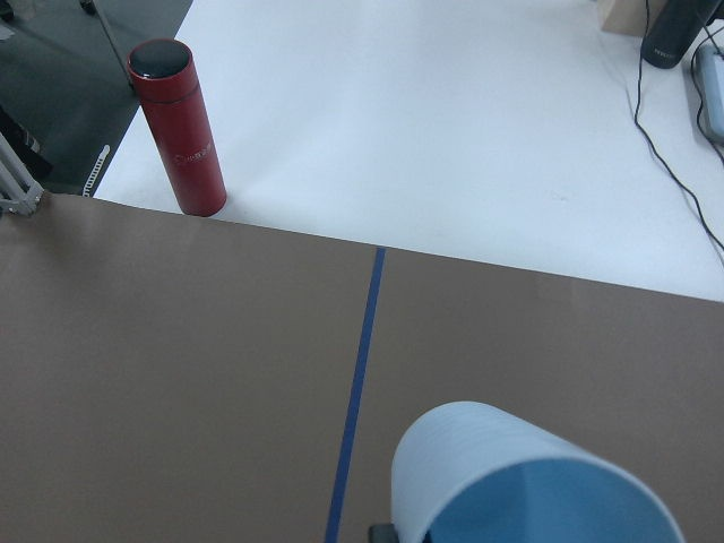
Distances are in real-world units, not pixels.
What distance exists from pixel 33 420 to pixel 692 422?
59.9 cm

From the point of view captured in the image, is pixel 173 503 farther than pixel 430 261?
No

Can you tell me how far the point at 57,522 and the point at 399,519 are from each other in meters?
0.382

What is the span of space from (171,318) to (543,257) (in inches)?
18.56

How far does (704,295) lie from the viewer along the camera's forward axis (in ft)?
2.257

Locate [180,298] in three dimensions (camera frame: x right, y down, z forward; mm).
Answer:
(-180, 23, 519)

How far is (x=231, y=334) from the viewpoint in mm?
505

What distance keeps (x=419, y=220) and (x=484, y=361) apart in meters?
0.262

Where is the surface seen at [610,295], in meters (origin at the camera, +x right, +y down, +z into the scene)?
(0.262, 0.023, 0.556)

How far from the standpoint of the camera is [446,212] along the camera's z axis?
2.383 feet

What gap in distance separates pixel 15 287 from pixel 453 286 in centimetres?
43.5

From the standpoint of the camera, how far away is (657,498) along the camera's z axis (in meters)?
0.448

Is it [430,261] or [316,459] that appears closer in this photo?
[316,459]

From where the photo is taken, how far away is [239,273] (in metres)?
0.538

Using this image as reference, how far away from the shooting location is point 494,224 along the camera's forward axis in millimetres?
721

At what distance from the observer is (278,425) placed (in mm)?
466

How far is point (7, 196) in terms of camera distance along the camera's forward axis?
528 millimetres

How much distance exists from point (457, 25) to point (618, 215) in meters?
0.447

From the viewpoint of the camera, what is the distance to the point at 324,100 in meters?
0.815

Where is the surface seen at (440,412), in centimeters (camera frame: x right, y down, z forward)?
(3.0, 5.3, 20.3)

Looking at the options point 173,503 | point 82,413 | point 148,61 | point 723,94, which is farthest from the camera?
point 723,94

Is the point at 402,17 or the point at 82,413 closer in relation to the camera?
the point at 82,413

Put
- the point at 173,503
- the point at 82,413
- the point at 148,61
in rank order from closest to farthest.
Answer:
the point at 173,503
the point at 82,413
the point at 148,61
